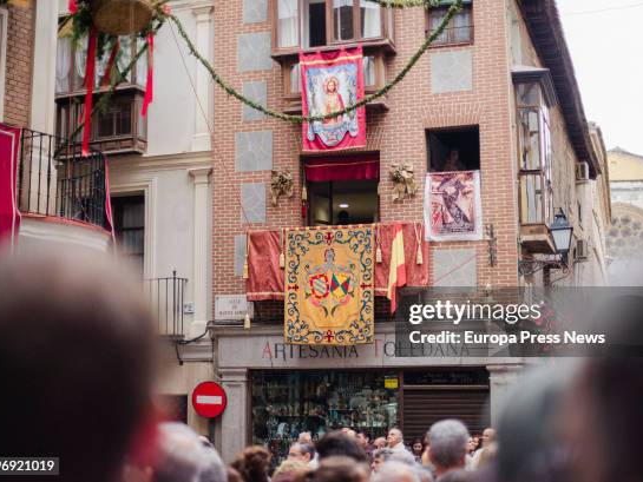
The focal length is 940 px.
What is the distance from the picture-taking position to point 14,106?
1289 centimetres

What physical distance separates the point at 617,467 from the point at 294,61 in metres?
17.9

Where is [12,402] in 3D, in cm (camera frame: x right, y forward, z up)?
(-42, 127, -22)

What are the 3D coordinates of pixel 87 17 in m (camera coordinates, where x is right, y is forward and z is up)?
(-3.02, 12.15, 2.90)

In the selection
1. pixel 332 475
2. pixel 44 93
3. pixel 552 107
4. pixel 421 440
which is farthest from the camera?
pixel 552 107

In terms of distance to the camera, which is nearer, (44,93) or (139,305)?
(139,305)

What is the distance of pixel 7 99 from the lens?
12.8 m

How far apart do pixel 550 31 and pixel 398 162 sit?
6.18m

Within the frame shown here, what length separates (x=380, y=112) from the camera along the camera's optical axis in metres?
18.6

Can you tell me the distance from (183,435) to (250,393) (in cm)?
1711

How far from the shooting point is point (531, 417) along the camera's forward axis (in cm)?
138

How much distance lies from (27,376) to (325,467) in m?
2.67

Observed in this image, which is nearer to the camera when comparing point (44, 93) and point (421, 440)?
point (44, 93)

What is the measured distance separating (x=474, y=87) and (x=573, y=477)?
1728 centimetres

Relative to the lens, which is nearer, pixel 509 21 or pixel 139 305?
pixel 139 305

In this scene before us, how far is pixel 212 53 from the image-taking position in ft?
66.1

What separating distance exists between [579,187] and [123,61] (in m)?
16.8

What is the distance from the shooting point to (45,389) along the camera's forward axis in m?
1.27

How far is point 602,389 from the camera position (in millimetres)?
1348

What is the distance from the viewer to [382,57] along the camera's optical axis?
60.0ft

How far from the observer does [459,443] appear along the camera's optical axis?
5.35 metres

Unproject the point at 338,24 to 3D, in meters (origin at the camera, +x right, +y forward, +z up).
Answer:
(0.32, 18.42, 4.27)

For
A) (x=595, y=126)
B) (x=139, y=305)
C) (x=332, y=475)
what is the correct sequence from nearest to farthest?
(x=139, y=305) → (x=332, y=475) → (x=595, y=126)
